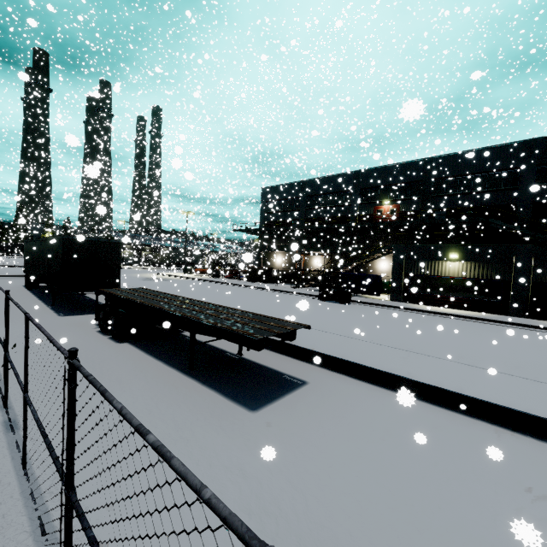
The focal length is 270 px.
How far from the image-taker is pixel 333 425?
220 inches

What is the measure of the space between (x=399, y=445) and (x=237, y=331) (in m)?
3.90

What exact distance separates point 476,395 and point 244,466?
5.55 m

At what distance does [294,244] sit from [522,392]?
261 inches

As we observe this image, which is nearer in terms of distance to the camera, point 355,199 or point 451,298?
point 451,298

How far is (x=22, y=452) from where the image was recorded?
354cm

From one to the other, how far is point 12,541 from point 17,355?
6.68 metres

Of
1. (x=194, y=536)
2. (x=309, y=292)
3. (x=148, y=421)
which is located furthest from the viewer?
(x=309, y=292)

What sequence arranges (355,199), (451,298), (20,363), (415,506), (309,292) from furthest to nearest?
(355,199) → (309,292) → (451,298) → (20,363) → (415,506)

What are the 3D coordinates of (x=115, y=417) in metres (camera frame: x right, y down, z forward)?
(-2.87, 2.62, 4.98)

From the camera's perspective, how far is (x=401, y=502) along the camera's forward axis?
12.6 feet

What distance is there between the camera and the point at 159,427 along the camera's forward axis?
482 centimetres

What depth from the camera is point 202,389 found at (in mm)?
6820

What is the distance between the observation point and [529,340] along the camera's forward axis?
43.1 ft

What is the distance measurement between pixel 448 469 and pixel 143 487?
4687mm

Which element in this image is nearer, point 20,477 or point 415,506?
point 20,477

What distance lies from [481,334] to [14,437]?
17434 millimetres

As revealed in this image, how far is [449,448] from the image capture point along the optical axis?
5.07 m

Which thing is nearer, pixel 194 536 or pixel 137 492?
pixel 194 536

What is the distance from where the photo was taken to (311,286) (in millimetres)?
35938

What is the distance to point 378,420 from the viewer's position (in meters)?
5.88

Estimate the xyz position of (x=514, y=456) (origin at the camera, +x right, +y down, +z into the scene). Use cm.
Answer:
(436, 331, 494)

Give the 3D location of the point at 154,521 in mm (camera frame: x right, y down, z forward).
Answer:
(-1319, 2746, 3025)
